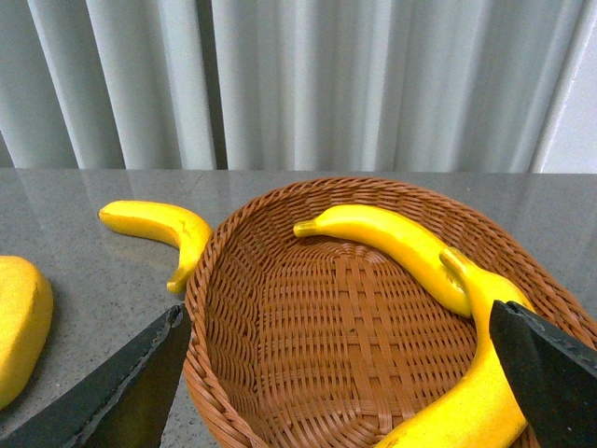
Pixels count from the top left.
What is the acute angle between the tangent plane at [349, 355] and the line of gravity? 89°.
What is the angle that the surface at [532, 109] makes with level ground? 88°.
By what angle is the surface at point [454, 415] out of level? 7°.
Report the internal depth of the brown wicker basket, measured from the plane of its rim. 0.056 metres.
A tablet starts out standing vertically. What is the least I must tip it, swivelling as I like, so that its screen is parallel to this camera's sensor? 29°.
